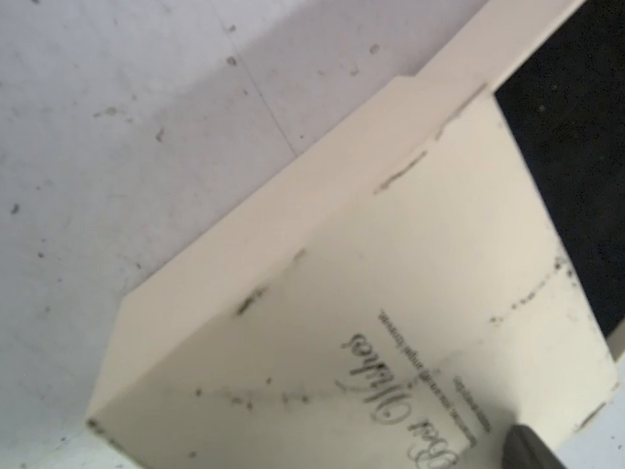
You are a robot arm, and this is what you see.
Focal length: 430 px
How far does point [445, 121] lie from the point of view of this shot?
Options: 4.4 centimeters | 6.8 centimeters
6.8 centimeters
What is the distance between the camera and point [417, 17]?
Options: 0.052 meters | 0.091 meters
0.091 meters
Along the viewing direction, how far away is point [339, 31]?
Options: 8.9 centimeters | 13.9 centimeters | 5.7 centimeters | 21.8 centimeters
8.9 centimeters
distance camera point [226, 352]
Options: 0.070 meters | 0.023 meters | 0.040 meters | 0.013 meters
0.070 meters
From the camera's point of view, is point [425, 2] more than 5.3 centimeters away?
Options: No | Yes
Yes
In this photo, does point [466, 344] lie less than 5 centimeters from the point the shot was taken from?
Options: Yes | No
No
